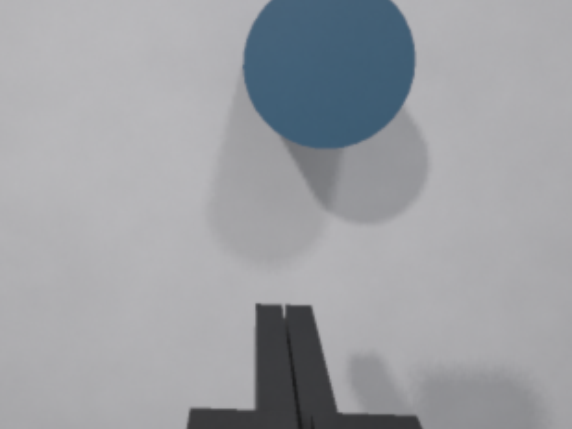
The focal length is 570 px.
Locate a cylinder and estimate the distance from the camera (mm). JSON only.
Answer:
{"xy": [328, 61], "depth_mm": 172}

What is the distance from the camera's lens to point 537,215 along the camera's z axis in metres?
0.278

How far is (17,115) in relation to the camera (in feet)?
0.816

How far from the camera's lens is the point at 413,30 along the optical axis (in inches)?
9.85

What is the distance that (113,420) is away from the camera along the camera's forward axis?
29.6 cm

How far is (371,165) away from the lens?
0.266m

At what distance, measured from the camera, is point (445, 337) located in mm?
294

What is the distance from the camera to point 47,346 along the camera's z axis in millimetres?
282

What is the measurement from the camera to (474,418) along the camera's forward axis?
307mm
